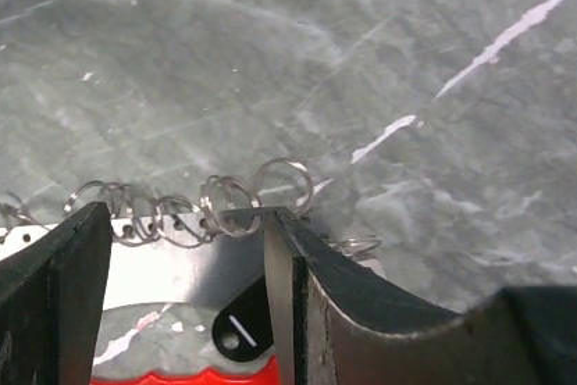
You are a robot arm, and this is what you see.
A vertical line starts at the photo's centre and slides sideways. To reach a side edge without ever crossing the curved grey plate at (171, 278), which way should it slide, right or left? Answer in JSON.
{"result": "right"}

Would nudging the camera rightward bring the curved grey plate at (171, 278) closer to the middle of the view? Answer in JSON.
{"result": "no"}

